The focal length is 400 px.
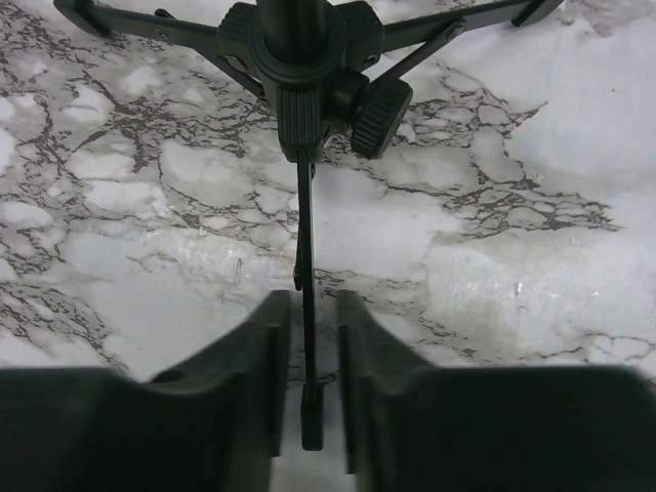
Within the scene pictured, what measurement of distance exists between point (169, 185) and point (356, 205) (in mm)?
75

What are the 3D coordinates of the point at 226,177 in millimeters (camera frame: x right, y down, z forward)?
(-42, -28, 162)

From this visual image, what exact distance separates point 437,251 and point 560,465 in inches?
5.21

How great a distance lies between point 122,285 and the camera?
0.16 metres

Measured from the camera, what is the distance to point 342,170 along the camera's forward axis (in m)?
0.16

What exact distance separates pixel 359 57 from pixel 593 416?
9.7cm

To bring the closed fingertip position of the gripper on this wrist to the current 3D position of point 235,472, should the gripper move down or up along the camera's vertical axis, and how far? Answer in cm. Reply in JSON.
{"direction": "down", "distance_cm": 2.1}

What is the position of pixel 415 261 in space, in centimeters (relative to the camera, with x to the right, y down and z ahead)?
(3.3, 0.5, 15.8)

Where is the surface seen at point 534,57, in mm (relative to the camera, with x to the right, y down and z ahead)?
(85, -79, 166)

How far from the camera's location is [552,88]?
164mm

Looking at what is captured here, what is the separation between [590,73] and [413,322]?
0.416ft

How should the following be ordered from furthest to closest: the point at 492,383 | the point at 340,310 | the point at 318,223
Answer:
the point at 318,223 → the point at 340,310 → the point at 492,383

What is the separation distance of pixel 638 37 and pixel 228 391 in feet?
0.68

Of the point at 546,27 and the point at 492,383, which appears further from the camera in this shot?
the point at 546,27

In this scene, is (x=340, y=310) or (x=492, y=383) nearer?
(x=492, y=383)

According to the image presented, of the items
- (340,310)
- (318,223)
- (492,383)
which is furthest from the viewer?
(318,223)

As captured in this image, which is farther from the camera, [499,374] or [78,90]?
[78,90]

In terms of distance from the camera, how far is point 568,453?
0.03 meters

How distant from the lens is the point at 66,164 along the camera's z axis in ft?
0.53

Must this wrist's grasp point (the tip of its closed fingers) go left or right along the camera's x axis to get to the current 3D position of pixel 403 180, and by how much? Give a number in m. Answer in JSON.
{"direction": "right", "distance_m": 0.035}

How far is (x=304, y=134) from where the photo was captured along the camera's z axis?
98 mm

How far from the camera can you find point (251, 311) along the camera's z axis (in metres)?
0.16

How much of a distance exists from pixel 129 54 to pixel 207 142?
5.1cm

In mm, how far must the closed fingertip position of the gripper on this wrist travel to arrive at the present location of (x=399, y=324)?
35

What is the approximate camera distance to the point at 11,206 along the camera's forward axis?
0.16 m

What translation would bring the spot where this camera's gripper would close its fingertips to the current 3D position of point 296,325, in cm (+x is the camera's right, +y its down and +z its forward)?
(-0.7, 1.0, 0.6)

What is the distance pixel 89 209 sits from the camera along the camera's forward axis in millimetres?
161
